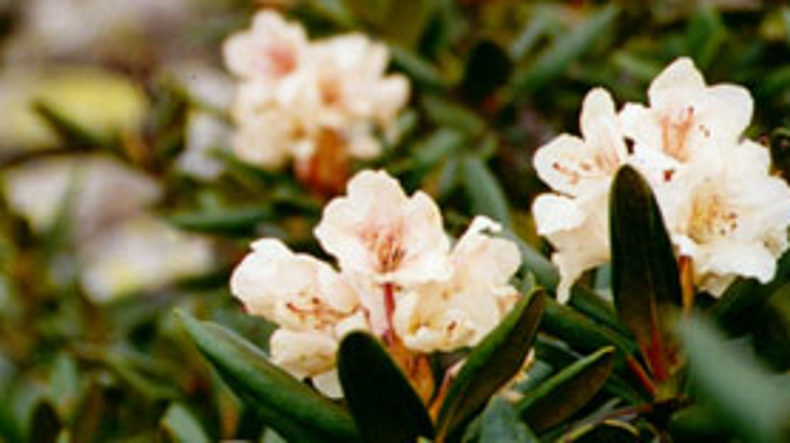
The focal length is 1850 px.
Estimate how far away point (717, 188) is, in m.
0.59
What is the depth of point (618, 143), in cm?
59.3
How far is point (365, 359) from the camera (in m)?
0.57
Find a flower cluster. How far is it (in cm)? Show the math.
Location: (379, 282)
Edges: (240, 299), (518, 259)
Size in the image = √((518 − 240)² + (299 − 259)²) = 281 px
Actual size ≈ 9.0 cm
Depth = focal length × actual size / size in the image = 1850 × 9.0 / 281 = 59.3 cm
